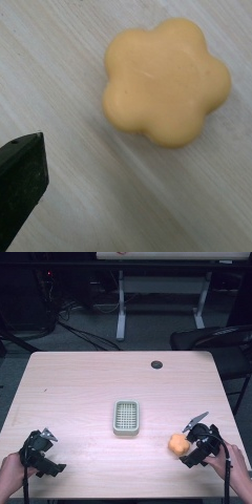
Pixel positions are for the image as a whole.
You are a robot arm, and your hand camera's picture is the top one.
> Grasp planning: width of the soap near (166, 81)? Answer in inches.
2.3 in.
